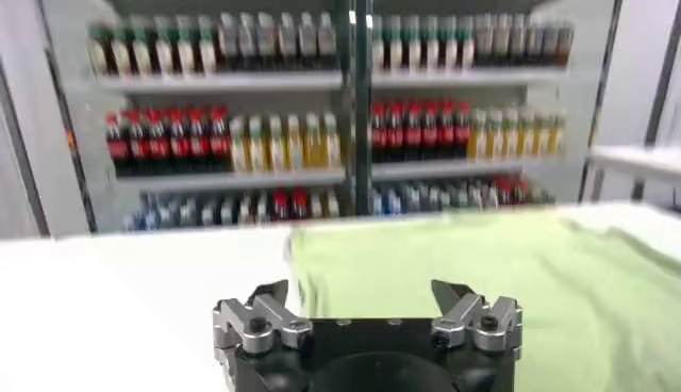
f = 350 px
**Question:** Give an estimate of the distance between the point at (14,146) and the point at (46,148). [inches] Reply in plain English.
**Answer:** Taking depth into account, the point at (14,146) and the point at (46,148) are 5.3 inches apart.

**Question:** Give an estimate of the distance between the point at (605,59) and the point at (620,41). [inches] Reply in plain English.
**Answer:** Taking depth into account, the point at (605,59) and the point at (620,41) are 43.5 inches apart.

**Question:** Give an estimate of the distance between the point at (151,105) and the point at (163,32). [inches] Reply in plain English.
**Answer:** Taking depth into account, the point at (151,105) and the point at (163,32) are 10.0 inches apart.

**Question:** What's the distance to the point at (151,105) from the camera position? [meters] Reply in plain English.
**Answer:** The estimated depth of the point at (151,105) from the camera is 1.219 meters.

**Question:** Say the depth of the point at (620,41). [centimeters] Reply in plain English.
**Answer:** From the viewpoint of this photo, the point at (620,41) is 208.3 centimeters away.

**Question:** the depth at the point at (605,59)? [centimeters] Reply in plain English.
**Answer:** The estimated depth of the point at (605,59) from the camera is 131.5 centimeters.

